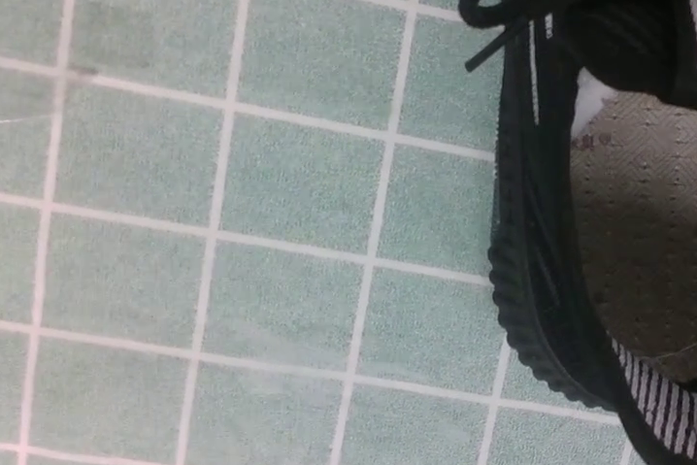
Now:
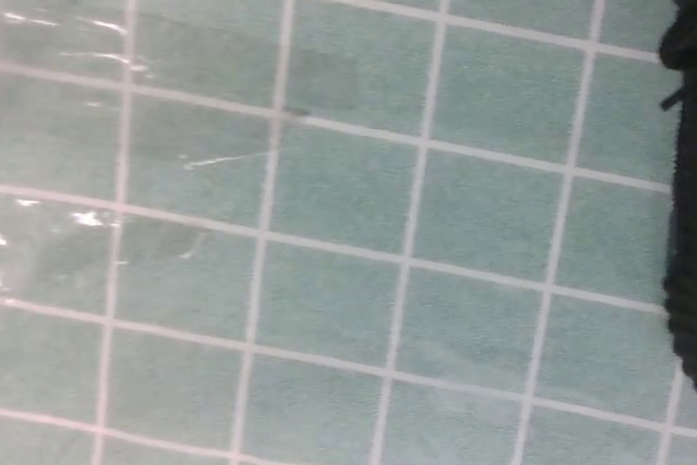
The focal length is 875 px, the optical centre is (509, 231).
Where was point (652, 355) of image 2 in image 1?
[479, 328]
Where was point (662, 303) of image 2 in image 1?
[487, 274]
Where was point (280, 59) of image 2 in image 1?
[63, 10]
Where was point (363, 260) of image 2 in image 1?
[165, 233]
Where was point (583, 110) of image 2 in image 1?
[404, 74]
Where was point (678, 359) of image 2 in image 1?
[503, 331]
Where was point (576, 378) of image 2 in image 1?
[400, 353]
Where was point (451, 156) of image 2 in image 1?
[261, 121]
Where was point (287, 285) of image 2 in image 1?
[79, 261]
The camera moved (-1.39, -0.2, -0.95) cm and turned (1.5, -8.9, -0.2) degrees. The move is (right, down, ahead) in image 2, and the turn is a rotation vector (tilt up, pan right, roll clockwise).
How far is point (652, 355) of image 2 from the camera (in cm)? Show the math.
Match in image 1: (479, 328)
Lens distortion: small
Corrected for the turn = (479, 328) rotated by (-1.5, 8.9, 0.2) degrees = (615, 352)
Disparity in x = 615 - 652 = -37 px
Pixels from centre = 615 - 509 = 106 px
Depth = (focal length * move right - pixels from centre * move ahead) / disparity = (875 * (-1.39) - 106 * (-0.95)) / (-37) = (-1216.25 - (-100.7)) / (-37) = -1115.55 / (-37) = 30.1 cm
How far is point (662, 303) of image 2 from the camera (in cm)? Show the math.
Match in image 1: (487, 274)
Lens distortion: small
Corrected for the turn = (487, 274) rotated by (-1.5, 8.9, 0.2) degrees = (623, 298)
Disparity in x = 623 - 662 = -39 px
Pixels from centre = 623 - 509 = 114 px
Depth = (focal length * move right - pixels from centre * move ahead) / disparity = (875 * (-1.39) - 114 * (-0.95)) / (-39) = (-1216.25 - (-108.3)) / (-39) = -1107.95 / (-39) = 28.4 cm
